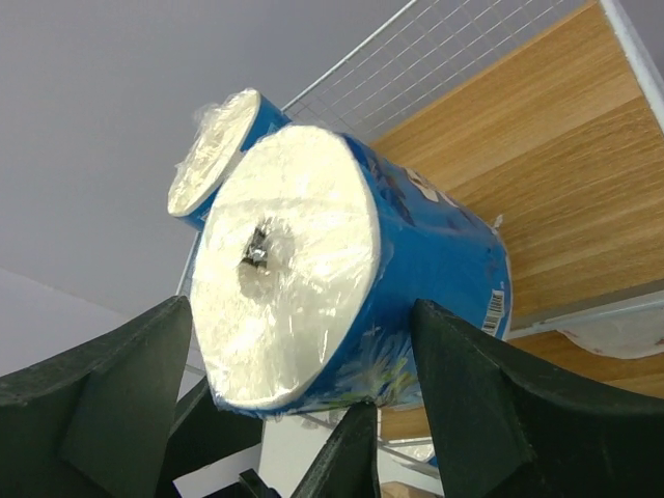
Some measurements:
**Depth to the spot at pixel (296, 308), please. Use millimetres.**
153

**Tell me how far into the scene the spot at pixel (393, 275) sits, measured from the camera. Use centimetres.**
14.1

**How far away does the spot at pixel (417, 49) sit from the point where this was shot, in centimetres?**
30.6

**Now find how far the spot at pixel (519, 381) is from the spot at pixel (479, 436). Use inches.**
0.8

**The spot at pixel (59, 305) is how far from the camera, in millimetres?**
792

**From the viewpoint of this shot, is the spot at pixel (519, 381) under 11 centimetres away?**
yep

